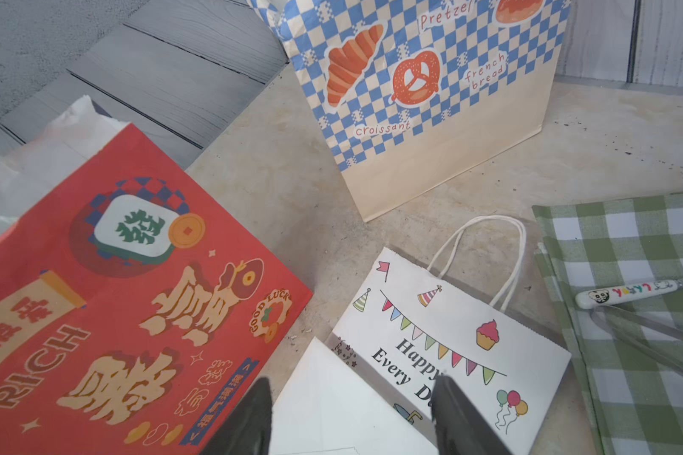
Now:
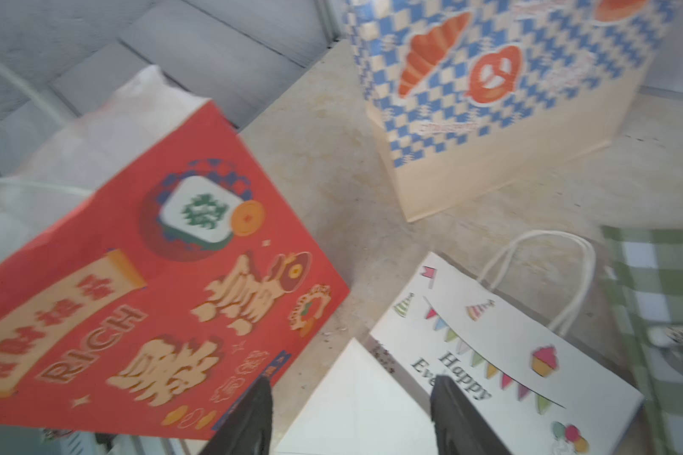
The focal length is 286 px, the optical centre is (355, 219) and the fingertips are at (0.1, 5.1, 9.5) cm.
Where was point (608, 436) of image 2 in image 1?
[544, 396]
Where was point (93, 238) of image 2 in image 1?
[23, 262]
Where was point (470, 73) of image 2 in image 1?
[393, 79]
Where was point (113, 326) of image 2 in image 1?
[56, 347]
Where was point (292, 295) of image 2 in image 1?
[248, 302]
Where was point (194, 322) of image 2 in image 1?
[144, 336]
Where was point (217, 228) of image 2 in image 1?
[155, 242]
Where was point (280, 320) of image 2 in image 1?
[239, 327]
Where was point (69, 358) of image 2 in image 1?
[11, 382]
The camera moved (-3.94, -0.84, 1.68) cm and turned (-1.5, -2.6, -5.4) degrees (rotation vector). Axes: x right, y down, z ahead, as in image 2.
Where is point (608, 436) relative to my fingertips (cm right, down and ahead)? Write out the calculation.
Same point in image 1: (544, 396)
Lens distortion: small
Without the rotation = (544, 396) rotated by (1.5, 2.6, 5.4) degrees = (542, 409)
Parallax in x = 542 - 608 = -66 px
Pixels from centre = 542 - 355 = 187 px
Depth = (focal length * move right - pixels from centre * move ahead) / parallax = (286 * (-3.94) - 187 * 1.68) / (-66) = (-1126.84 - 314.16) / (-66) = -1441 / (-66) = 21.8 cm
Right of the camera ~ 19.5 cm
Down from the camera ~ 15.5 cm
Offset = (right, down, depth) - fingertips = (19.5, 15.5, 21.8) - (0.1, 5.1, 9.5) = (19.4, 10.4, 12.3) cm
Would closing now pinch that exact spot? no
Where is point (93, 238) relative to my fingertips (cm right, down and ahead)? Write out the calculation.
Same point in image 1: (23, 262)
Lens distortion: small
Without the rotation = (23, 262) rotated by (1.5, 2.6, 5.4) degrees = (51, 223)
Parallax in x = 51 - 93 = -42 px
Pixels from centre = 51 - 355 = -304 px
Depth = (focal length * move right - pixels from centre * move ahead) / parallax = (286 * (-3.94) - (-304) * 1.68) / (-42) = (-1126.84 - (-510.72)) / (-42) = -616.12 / (-42) = 14.7 cm
Right of the camera = (x - centre x) * depth / focal length = (93 - 355) * 14.7 / 286 = -13.5 cm
Down from the camera = (y - centre y) * depth / focal length = (238 - 219) * 14.7 / 286 = 1.0 cm
Offset = (right, down, depth) - fingertips = (-13.5, 1.0, 14.7) - (0.1, 5.1, 9.5) = (-13.6, -4.1, 5.2) cm
Would closing now pinch that exact spot? no
